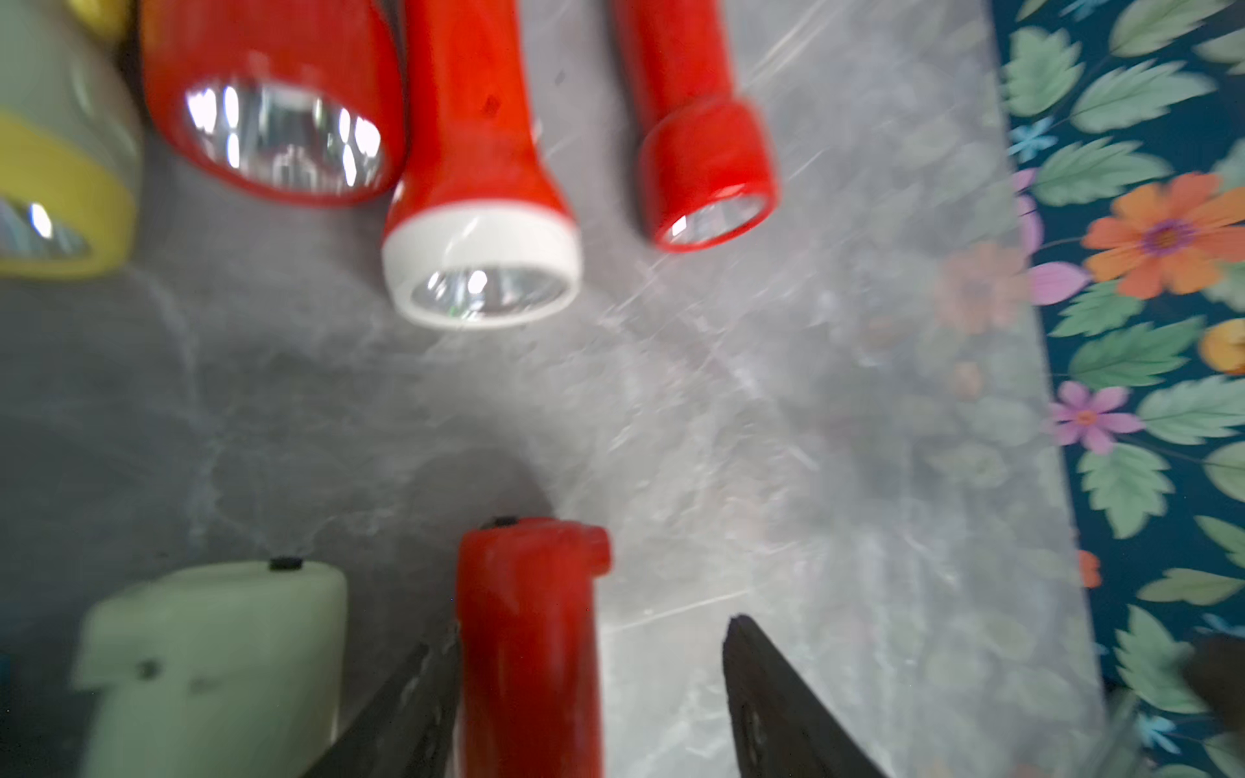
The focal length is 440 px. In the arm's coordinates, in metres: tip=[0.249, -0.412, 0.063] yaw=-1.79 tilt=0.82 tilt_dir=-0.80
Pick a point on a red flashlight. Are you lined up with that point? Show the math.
Red flashlight: at (524, 607)
Going straight down, the gripper lands at: (595, 633)
Offset right in the image ≈ -0.017 m
Offset up in the image ≈ 0.007 m
Image right, in the arm's axes = (cos(yaw), sin(yaw)) = (cos(-1.79), sin(-1.79)) = (-0.217, -0.976)
Image up, in the arm's axes = (-sin(yaw), cos(yaw)) = (0.976, -0.217)
Move = offset right × image right + offset up × image up = -0.017 × (-0.217, -0.976) + 0.007 × (0.976, -0.217) = (0.011, 0.015) m
New position = tip + move = (0.249, -0.412) + (0.011, 0.015) = (0.260, -0.397) m
Length of the move = √(0.011² + 0.015²) = 0.019 m
Lined up (within 0.02 m)? 0.019 < 0.02, so yes
